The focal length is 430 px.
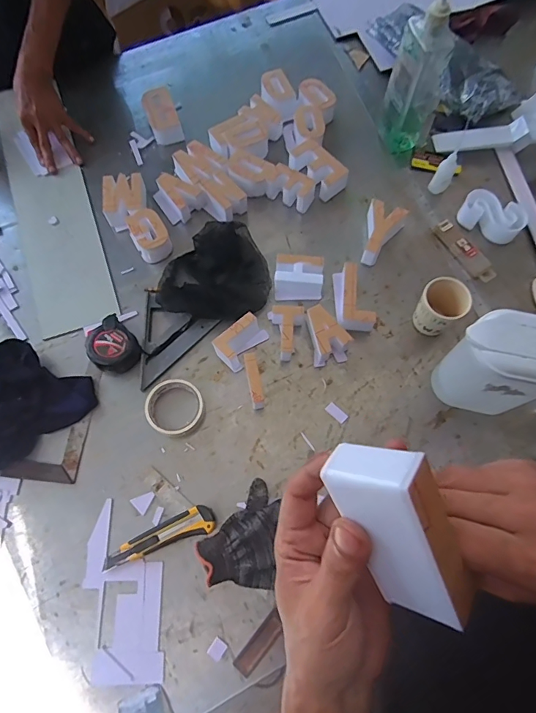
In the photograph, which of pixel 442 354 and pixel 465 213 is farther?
pixel 465 213

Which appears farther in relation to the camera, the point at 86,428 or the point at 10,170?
the point at 10,170

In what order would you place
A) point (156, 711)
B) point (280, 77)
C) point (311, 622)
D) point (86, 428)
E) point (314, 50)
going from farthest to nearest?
1. point (314, 50)
2. point (280, 77)
3. point (86, 428)
4. point (156, 711)
5. point (311, 622)

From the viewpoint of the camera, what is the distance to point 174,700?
1.840 feet

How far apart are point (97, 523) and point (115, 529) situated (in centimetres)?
2.9

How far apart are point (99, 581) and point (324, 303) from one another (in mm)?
569

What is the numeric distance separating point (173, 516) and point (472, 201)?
0.765 m

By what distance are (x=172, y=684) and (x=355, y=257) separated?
732mm

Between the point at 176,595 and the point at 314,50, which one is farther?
the point at 314,50

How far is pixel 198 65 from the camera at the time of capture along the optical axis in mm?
1011

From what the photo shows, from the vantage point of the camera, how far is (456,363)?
0.601 metres

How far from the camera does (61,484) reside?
0.657m

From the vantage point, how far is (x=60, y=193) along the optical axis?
0.862 m

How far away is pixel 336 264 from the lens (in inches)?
31.41

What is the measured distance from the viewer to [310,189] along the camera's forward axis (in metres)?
0.823

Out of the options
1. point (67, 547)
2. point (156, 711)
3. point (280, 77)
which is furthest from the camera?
point (280, 77)

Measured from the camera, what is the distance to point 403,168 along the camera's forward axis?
892 millimetres

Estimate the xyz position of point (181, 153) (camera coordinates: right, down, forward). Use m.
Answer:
(-0.167, -0.392, 0.842)

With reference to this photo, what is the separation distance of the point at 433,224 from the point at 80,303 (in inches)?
26.69

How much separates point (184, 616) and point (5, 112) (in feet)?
3.555

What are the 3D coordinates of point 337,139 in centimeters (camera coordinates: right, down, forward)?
(14.9, -46.5, 93.8)

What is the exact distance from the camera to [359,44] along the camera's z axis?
103.2 centimetres

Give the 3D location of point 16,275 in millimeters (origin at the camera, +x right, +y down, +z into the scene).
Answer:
(-462, -148, 795)
